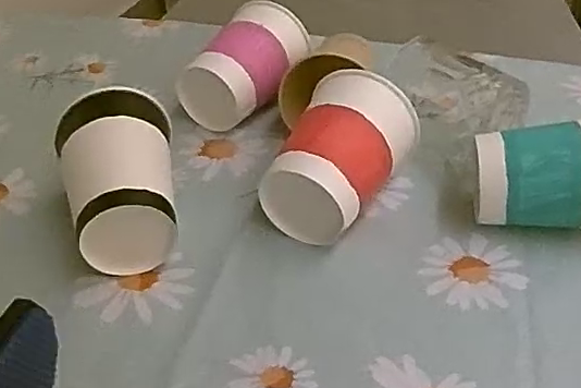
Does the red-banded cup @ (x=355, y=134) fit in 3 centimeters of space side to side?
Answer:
no
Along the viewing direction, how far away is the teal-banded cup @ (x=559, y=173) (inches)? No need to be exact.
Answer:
approx. 14 inches
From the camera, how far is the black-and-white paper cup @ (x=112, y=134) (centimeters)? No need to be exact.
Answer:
approx. 36 centimeters
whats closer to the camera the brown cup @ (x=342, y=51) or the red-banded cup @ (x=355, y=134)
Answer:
the red-banded cup
